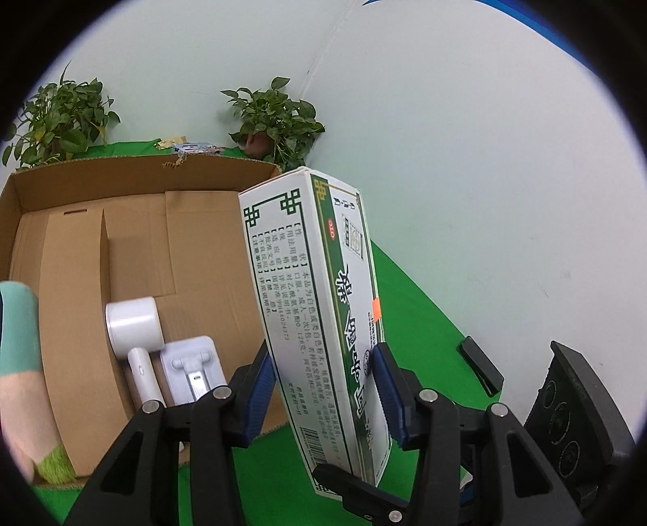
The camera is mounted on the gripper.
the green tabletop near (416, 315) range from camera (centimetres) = 53.7
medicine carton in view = yes
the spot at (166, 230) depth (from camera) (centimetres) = 27.3
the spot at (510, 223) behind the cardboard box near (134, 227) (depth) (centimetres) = 19.6
